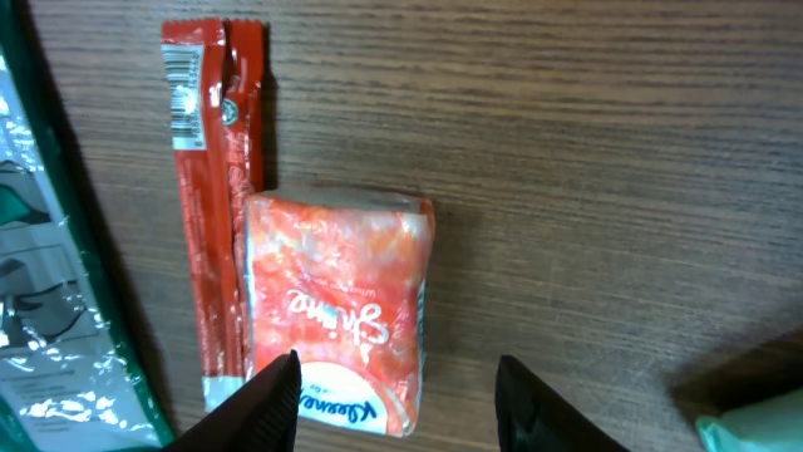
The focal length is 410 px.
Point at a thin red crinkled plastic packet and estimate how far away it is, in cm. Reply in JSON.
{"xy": [339, 240], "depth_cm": 11.3}
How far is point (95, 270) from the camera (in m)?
0.158
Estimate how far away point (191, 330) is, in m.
0.164
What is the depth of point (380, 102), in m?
0.126
